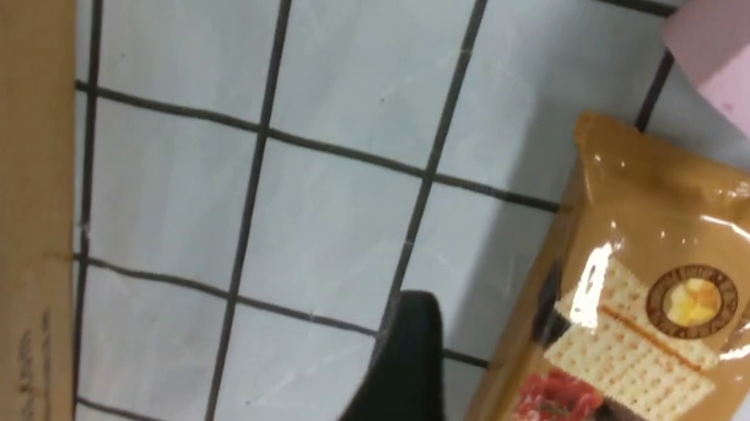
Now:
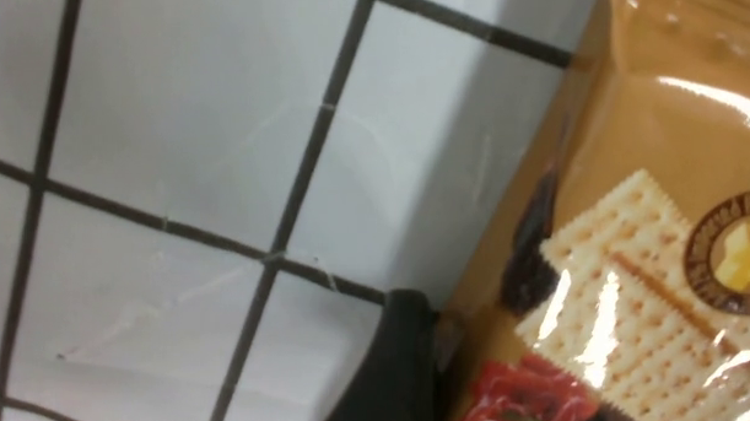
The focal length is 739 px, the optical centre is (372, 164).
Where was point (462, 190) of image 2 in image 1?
[498, 287]
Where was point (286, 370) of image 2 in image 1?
hidden
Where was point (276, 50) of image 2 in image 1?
[375, 212]
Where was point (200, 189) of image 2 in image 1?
[332, 295]
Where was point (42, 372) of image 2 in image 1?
[236, 413]
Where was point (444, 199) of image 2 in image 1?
[488, 293]
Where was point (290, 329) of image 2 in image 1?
hidden
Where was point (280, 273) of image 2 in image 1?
hidden
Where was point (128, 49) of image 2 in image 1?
[285, 218]
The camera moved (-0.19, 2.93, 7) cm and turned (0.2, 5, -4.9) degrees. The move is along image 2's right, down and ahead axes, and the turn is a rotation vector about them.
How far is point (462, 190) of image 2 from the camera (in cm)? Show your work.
Match in image 1: (498, 287)
Lens distortion: small
With the camera's turn undone = (498, 287) rotated by (-0.2, -5, 4.9) degrees = (422, 296)
Disparity in y = 296 − 190 = 106 px
Pixels from centre = 296 − 164 = 132 px
Depth = (focal length × move down − pixels from centre × move ahead) / disparity = (739 × 2.93 − 132 × 7) / 106 = (2165.27 − 924) / 106 = 1241.27 / 106 = 11.7 cm
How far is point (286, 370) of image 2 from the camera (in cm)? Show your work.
Match in image 1: hidden, so can't triangulate
Depth ≈ 13.6 cm
